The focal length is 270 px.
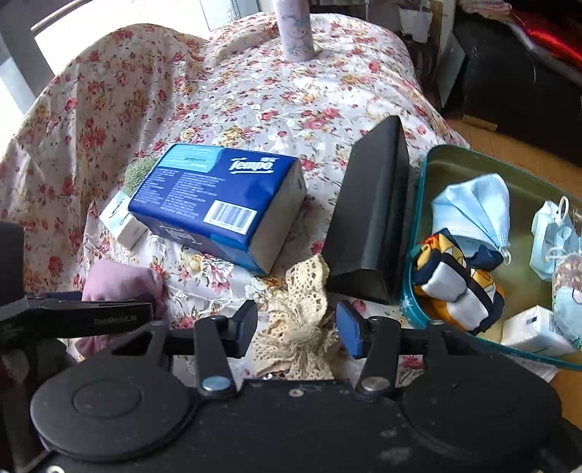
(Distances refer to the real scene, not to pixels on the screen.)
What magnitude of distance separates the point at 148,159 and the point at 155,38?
14.09 inches

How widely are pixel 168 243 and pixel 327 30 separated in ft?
1.986

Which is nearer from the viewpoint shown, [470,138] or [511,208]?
[511,208]

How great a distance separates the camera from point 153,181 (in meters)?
0.235

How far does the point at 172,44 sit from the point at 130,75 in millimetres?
146

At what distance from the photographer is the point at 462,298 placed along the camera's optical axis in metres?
0.161

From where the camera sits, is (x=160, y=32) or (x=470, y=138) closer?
(x=160, y=32)

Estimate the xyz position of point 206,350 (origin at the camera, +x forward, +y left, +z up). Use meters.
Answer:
(0.071, 0.026, -0.032)

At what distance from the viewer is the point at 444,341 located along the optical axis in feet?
0.239

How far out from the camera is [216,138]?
342 millimetres

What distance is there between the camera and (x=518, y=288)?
18.9 cm

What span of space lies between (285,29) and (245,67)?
0.116 m

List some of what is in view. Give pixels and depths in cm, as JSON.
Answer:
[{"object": "black box", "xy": [374, 218], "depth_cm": 17.5}, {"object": "floral tablecloth", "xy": [254, 91], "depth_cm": 39.1}, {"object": "pale printed cylinder", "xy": [294, 32], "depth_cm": 38.3}]

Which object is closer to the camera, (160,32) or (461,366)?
(461,366)

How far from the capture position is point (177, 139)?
361 millimetres

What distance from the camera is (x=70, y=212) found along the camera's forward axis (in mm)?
281

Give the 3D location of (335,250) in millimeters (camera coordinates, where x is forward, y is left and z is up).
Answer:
(201, -28, -8)

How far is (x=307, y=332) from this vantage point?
169mm
